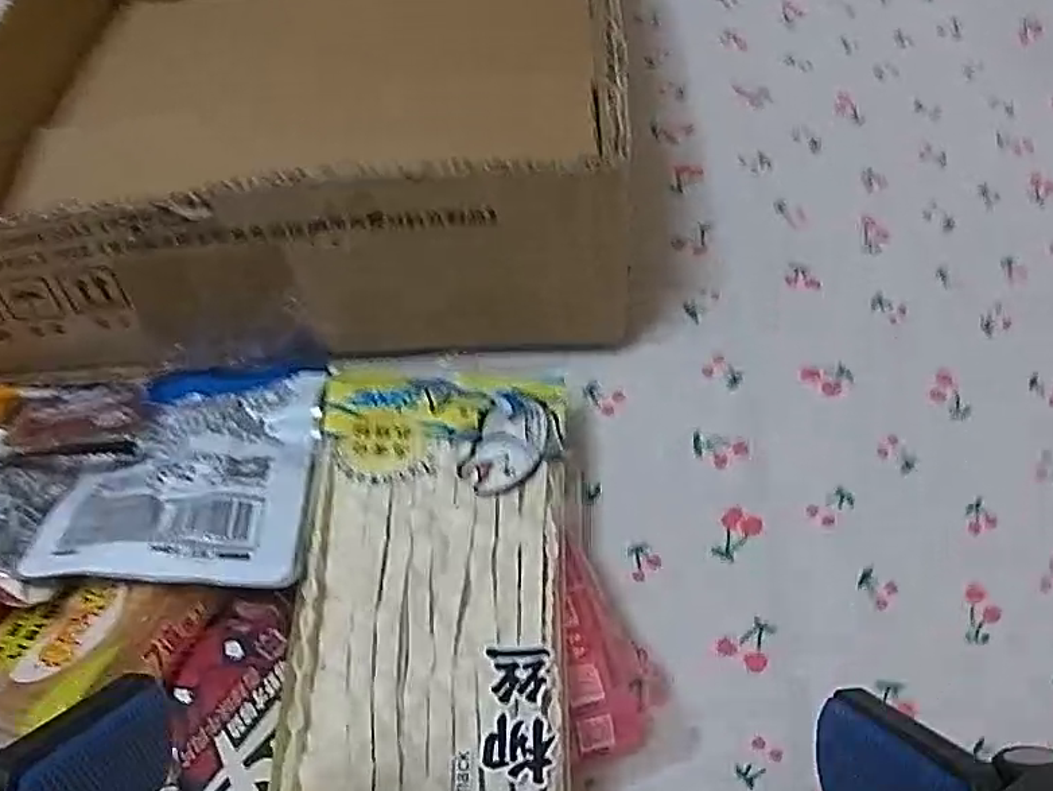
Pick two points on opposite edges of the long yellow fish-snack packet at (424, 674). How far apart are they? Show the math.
Physical span ≈ 6.3 cm
Edges: (283, 674), (559, 674)
Span in the image = 559 - 283 = 276 px
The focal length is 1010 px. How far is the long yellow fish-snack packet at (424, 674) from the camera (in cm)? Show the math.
Depth = focal length × physical span / span in the image = 1010 × 6.3 / 276 = 23.1 cm
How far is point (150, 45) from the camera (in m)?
0.433
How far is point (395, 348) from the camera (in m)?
0.320
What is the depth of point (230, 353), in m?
0.319
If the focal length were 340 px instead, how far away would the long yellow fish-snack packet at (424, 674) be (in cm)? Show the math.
Depth = focal length × physical span / span in the image = 340 × 6.3 / 276 = 7.8 cm
